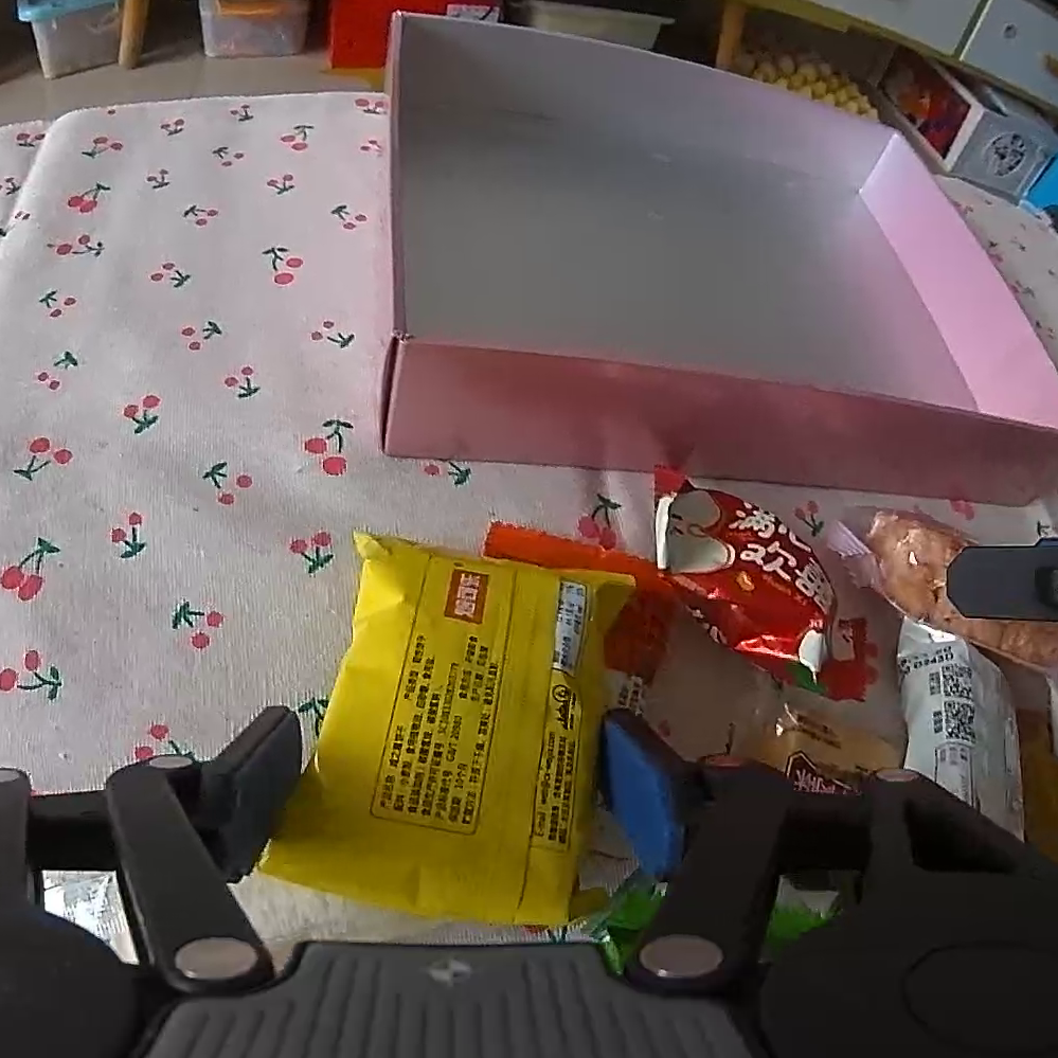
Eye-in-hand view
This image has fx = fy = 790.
Q1. Would shoving the red packet located at (756, 598) rightward bring it closer to the middle of the picture?
A1. no

Q2. If the arm must grab whichever item is horizontally nearer the left edge of the image, which does it take, the white striped packet located at (957, 725) or the red packet located at (756, 598)?
A2. the red packet

Q3. If a pan meant to centre the white striped packet located at (957, 725) went the wrong way, which edge of the view would the white striped packet located at (957, 725) drift toward, right or left?
A3. right

